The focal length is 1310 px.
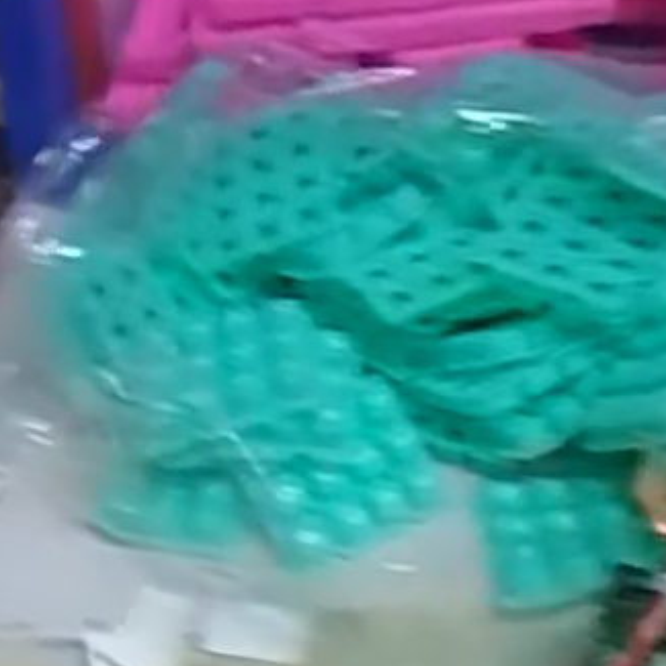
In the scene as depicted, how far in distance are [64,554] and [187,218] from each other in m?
0.12

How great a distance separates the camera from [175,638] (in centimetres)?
37.2

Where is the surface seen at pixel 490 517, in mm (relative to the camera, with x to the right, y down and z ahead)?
(50, 58, 409)

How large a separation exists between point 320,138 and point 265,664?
0.593 ft

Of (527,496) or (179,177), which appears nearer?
(527,496)

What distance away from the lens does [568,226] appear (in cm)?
42.1

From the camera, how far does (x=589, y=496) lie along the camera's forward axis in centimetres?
41.0

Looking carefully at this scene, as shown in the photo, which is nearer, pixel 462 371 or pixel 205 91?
pixel 462 371

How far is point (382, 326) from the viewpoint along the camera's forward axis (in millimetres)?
436

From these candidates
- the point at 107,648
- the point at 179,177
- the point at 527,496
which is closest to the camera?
the point at 107,648

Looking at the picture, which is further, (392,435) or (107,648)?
(392,435)

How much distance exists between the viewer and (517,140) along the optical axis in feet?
1.38

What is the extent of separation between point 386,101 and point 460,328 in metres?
0.08

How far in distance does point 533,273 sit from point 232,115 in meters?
0.12

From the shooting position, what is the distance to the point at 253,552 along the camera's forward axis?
399 millimetres

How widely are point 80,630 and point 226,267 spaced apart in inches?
5.17

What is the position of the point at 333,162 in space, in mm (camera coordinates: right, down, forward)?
(0, -57, 449)

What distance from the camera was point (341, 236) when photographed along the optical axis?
43.4 centimetres

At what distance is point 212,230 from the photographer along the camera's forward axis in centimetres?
44.6

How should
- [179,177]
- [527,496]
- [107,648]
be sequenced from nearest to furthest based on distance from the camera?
[107,648], [527,496], [179,177]

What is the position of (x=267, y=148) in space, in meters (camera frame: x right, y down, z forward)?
(-0.023, -0.062, 0.455)

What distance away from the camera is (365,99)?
0.44 m

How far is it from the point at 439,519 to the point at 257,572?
0.201 feet
